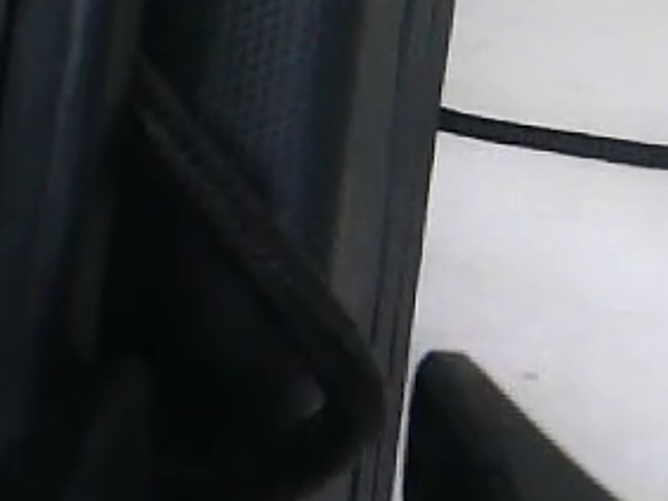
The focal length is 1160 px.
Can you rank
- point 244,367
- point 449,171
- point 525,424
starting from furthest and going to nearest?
point 449,171, point 244,367, point 525,424

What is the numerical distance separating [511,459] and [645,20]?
26.6 cm

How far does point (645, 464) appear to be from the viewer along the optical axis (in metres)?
0.340

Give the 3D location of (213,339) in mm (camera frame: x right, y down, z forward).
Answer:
(-13, 9, 123)

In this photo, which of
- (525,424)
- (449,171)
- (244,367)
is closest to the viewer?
(525,424)

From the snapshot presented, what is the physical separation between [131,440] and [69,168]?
0.082 ft

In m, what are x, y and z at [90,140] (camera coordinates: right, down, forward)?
(-0.023, -0.010, 0.106)

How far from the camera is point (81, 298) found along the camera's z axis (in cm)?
10.9

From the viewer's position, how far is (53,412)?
3.99 inches

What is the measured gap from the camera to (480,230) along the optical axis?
33.6 centimetres

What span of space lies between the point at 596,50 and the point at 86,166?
0.255 meters

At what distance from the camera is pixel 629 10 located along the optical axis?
336 millimetres

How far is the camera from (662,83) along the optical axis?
13.27 inches

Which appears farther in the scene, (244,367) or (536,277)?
(536,277)

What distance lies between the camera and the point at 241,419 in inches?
4.93

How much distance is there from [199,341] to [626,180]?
0.237m

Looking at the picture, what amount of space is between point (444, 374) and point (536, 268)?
0.229 m

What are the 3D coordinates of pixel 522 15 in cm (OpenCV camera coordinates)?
(5.4, -6.8, 33.5)

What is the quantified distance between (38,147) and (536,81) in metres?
0.250

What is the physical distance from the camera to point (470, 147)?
1.101 ft

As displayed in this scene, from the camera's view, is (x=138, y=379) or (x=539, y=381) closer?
(x=138, y=379)

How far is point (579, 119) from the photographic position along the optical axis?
0.337 metres

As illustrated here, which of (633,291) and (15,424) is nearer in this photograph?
(15,424)
